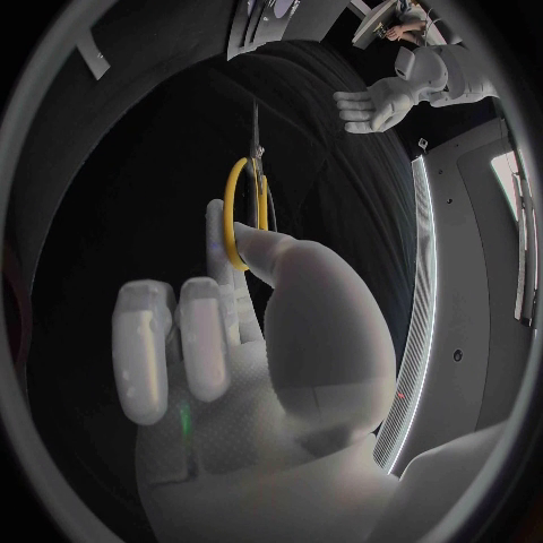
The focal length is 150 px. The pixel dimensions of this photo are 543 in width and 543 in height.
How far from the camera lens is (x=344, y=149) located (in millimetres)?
685

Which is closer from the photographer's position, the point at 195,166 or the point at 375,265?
the point at 195,166

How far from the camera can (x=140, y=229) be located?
34.4 cm

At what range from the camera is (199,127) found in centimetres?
41.1

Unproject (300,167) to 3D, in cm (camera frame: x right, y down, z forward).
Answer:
(13.6, -33.4, 55.7)

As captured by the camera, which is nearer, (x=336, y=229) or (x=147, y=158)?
(x=147, y=158)

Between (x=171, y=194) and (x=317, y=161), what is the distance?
0.59 meters

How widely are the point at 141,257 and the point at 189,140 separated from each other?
0.33 metres

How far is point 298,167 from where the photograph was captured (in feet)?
1.81

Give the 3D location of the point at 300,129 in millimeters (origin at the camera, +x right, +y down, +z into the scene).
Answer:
(152, -513, 570)

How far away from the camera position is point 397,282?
87.1cm

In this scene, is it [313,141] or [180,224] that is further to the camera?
[313,141]

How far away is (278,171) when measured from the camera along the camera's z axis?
0.52m

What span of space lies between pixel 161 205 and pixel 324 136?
0.76 metres

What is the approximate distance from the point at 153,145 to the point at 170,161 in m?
0.09

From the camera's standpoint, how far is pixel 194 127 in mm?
404

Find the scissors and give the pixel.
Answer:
[250, 204]

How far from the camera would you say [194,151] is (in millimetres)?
405
